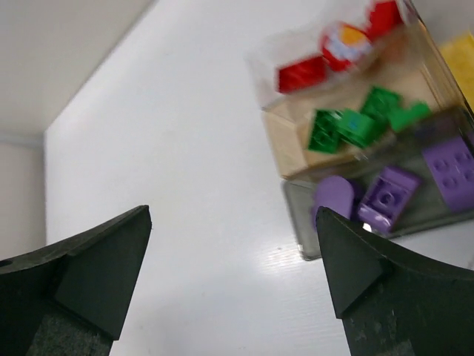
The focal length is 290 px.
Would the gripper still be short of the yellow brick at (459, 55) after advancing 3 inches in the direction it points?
yep
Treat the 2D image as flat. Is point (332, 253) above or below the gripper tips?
below
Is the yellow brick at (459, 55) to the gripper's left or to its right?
right
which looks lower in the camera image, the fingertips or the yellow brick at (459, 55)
the fingertips
